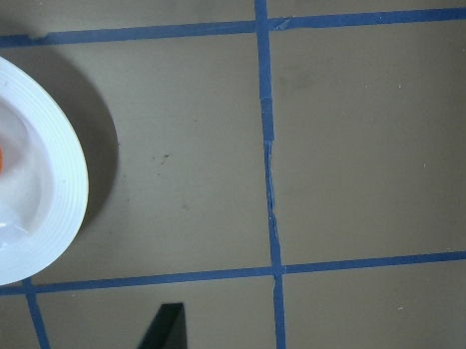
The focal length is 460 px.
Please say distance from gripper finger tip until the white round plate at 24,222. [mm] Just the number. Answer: 358
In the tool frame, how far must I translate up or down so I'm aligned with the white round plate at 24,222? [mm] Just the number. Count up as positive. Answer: -36
